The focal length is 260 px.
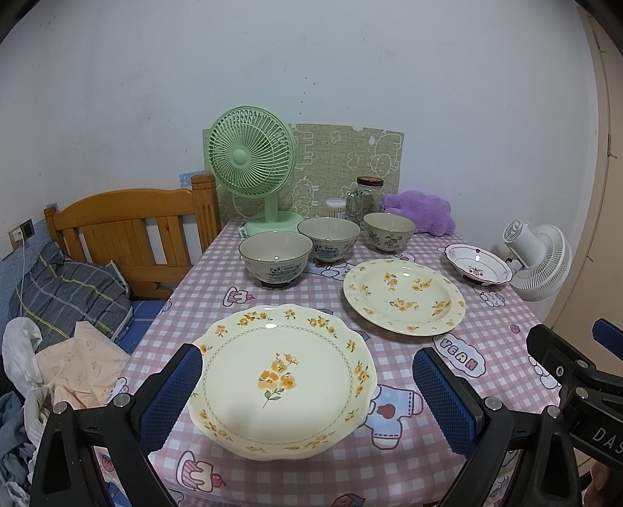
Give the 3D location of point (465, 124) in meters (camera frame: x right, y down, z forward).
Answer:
(0.486, -0.416, 0.630)

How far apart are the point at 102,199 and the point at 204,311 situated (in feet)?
2.483

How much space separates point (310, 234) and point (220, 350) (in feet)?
1.039

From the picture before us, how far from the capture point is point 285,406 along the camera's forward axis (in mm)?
234

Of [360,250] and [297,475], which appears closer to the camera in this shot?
[297,475]

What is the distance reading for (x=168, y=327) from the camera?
336mm

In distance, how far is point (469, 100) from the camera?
1.935 feet

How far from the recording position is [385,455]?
0.185 metres

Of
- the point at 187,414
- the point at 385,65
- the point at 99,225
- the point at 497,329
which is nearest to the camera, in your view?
the point at 187,414

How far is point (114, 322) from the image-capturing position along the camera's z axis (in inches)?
25.60

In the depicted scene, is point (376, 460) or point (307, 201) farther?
point (307, 201)

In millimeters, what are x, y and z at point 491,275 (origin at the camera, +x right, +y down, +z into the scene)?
(416, 42, 486)

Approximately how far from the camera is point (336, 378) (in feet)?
0.872

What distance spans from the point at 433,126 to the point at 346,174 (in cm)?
31.9

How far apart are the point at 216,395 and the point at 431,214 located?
0.675 metres

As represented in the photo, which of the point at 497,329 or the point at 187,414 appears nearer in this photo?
the point at 187,414

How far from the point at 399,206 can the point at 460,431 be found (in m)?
0.701

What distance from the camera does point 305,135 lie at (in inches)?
26.59

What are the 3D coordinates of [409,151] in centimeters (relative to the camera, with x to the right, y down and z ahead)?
(29.4, -31.0, 68.6)

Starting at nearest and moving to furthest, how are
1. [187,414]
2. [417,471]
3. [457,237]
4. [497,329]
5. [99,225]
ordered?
[417,471]
[187,414]
[497,329]
[457,237]
[99,225]

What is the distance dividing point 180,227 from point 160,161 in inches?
9.24

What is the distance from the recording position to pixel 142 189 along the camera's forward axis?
2.333 feet

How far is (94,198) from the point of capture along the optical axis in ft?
2.305
